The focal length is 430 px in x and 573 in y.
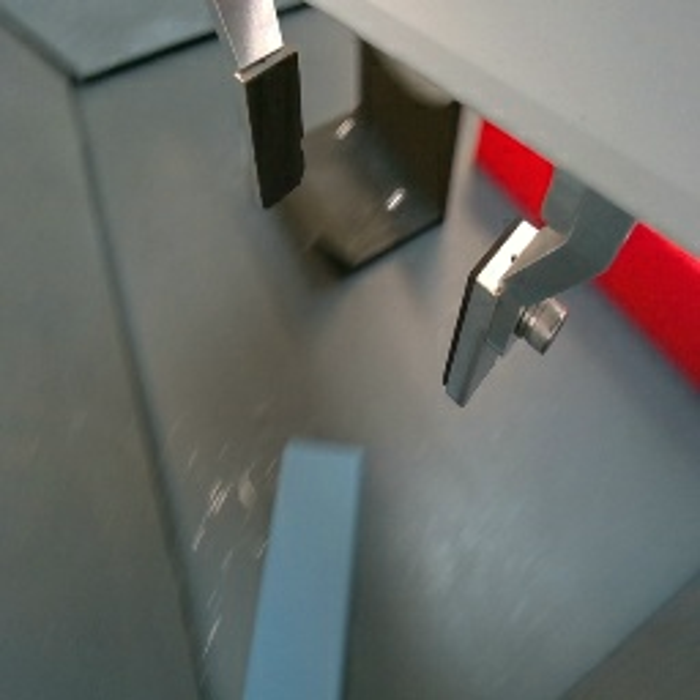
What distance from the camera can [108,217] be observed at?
324 mm

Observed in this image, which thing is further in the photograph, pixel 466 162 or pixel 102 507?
pixel 466 162

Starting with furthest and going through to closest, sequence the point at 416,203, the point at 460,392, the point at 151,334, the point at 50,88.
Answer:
1. the point at 50,88
2. the point at 416,203
3. the point at 151,334
4. the point at 460,392

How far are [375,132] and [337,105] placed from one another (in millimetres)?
55

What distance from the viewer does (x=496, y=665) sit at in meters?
0.18

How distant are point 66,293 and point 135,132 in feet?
0.56

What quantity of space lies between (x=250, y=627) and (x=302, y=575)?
36 millimetres

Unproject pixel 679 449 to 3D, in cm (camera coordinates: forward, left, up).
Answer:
(22.6, -18.1, -4.0)

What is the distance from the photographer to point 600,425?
23.4cm

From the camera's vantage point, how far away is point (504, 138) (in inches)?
11.96

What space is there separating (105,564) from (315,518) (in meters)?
0.09

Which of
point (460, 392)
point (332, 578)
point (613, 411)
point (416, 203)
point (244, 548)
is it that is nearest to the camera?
point (460, 392)

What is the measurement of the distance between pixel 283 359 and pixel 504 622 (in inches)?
6.18

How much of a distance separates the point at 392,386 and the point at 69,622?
0.563 ft

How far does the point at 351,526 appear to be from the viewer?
19.2cm

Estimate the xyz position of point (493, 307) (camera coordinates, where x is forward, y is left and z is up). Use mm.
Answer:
(109, -39, 8)

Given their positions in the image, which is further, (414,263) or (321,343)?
(414,263)

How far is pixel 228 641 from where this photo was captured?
0.635ft

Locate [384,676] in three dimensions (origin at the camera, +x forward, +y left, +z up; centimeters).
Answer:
(18.5, -1.9, -10.7)

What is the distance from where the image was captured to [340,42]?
0.43 metres

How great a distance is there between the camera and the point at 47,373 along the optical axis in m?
0.21

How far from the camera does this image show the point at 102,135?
37.1cm

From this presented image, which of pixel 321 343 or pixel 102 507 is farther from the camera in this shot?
pixel 321 343
